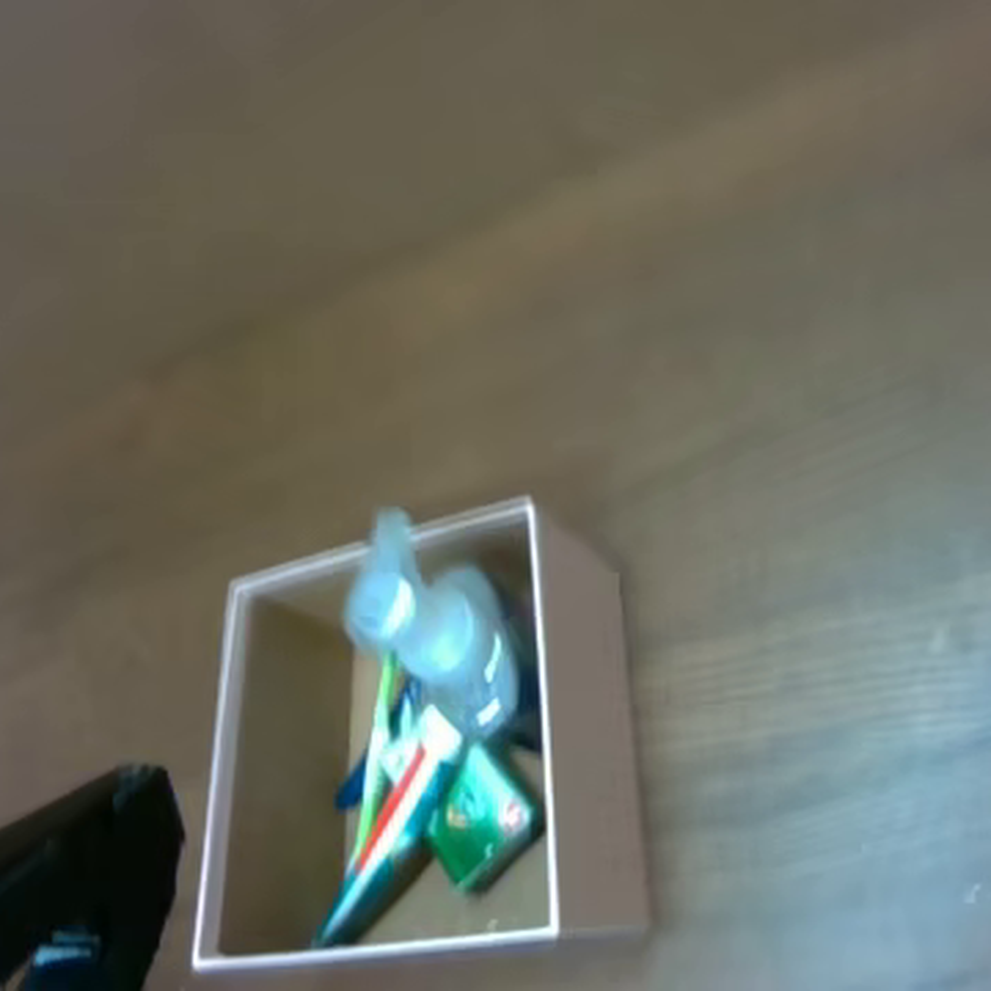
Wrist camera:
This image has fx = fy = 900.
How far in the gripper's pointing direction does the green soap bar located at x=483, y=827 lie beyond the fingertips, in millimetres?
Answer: 267
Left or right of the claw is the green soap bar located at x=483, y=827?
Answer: left
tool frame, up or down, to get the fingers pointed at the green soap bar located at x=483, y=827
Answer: down
